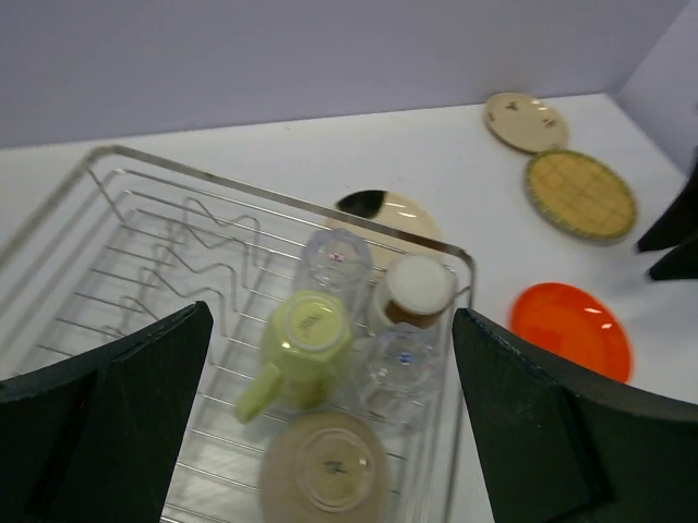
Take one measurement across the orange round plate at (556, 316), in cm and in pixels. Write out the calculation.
Physical span ≈ 14.6 cm
Edges: (517, 299), (630, 349)
Span in the image = √((630 − 517)² + (349 − 299)²) = 124 px
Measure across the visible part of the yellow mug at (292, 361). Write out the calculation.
Physical span ≈ 7.0 cm
Edges: (260, 349), (340, 379)
Span in the image = √((340 − 260)² + (379 − 349)²) = 85 px
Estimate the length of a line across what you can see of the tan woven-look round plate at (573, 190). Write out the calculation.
Physical span ≈ 17.4 cm
Edges: (529, 163), (631, 227)
Span in the image = √((631 − 529)² + (227 − 163)²) = 120 px
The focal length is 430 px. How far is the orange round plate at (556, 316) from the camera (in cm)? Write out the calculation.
Distance = focal length × physical span / span in the image = 430 × 14.6 / 124 = 50.6 cm
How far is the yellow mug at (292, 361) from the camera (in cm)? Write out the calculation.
Distance = focal length × physical span / span in the image = 430 × 7.0 / 85 = 35.4 cm
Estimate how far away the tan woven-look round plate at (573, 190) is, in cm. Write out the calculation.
Distance = focal length × physical span / span in the image = 430 × 17.4 / 120 = 62.3 cm
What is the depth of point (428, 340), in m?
0.37
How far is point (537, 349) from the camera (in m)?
0.10
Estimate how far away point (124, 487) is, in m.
0.09
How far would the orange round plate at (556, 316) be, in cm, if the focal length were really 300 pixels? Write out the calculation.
Distance = focal length × physical span / span in the image = 300 × 14.6 / 124 = 35.3 cm
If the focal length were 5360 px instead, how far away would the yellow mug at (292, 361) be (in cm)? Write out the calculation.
Distance = focal length × physical span / span in the image = 5360 × 7.0 / 85 = 441.4 cm
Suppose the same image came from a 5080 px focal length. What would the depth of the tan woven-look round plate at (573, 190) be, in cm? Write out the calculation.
Distance = focal length × physical span / span in the image = 5080 × 17.4 / 120 = 736.6 cm
